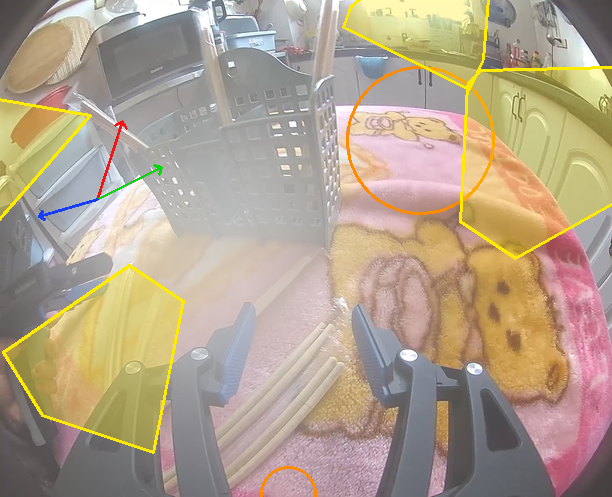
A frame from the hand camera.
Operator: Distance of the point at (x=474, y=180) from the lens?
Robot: 219 millimetres
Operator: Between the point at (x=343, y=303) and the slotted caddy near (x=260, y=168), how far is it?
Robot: 105 millimetres
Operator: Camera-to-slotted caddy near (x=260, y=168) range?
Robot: 148 millimetres
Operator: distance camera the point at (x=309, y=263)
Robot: 178 millimetres
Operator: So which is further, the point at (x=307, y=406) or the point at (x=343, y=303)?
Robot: The point at (x=343, y=303)
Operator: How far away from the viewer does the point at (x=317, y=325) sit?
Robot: 144 millimetres
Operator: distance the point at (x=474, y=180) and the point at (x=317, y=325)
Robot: 249 millimetres
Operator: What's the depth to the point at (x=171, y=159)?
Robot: 157 millimetres
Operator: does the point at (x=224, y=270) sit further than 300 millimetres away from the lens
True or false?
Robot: False
